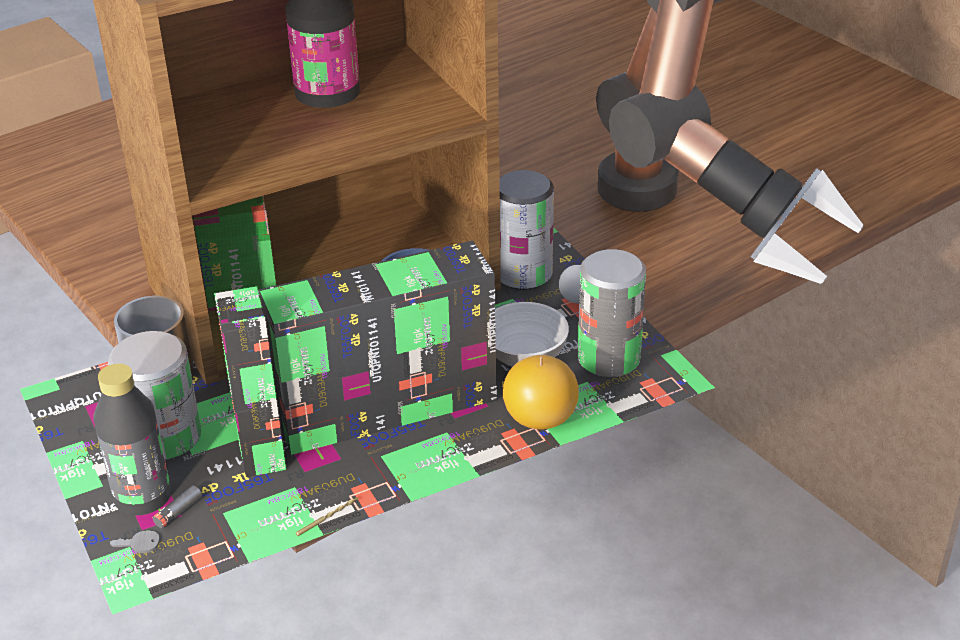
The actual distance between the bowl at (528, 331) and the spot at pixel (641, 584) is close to 0.96 m.
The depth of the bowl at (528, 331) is 1.55 m.
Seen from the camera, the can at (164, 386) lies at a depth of 1.36 m.
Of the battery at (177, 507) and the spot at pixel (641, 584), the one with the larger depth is the spot at pixel (641, 584).
